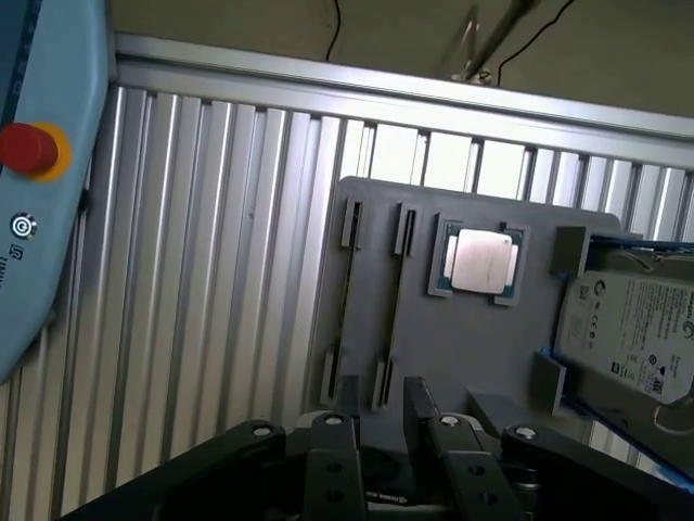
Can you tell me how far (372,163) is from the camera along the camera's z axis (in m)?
0.311

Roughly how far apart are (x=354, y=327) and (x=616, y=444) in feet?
0.738

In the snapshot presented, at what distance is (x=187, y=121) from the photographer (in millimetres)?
310

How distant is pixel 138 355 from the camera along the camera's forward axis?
0.320 meters

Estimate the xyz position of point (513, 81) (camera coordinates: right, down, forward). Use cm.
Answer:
(44.9, -49.2, 113.7)

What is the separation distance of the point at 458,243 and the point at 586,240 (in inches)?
3.12

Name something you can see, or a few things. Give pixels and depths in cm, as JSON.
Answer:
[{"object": "processor chip", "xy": [480, 261], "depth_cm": 29.5}, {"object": "red button", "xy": [27, 150], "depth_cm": 25.0}, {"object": "ram", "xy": [345, 299], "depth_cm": 30.7}]

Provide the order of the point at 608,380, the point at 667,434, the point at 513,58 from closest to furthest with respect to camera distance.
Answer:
the point at 667,434 → the point at 608,380 → the point at 513,58

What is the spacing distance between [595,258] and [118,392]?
0.354m

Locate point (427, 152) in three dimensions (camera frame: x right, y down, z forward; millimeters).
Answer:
(60, -83, 312)

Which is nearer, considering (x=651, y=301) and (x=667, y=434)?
(x=667, y=434)

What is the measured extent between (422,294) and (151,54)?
261 millimetres

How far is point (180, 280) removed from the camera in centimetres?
31.8

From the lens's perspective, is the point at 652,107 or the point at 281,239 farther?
the point at 652,107

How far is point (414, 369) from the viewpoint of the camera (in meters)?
0.313

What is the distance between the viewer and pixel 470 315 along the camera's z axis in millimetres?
311

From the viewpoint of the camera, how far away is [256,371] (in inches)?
12.66

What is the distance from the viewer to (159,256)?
31.8 cm
